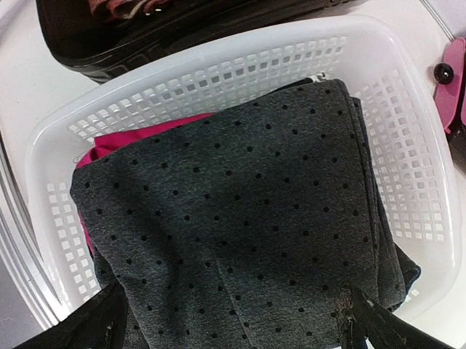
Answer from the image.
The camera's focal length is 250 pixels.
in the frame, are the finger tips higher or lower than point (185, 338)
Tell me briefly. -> The finger tips are higher in the frame.
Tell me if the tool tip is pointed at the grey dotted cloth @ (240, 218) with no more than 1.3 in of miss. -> Yep.
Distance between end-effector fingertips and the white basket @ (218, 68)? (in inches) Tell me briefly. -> It's 6.2 in.
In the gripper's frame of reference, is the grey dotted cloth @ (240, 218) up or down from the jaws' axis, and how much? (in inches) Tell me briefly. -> Move 0.8 in down.
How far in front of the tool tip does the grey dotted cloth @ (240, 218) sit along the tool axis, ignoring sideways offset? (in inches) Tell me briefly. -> Around 3.4 in to go.
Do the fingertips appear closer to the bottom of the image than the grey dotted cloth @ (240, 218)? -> Yep.
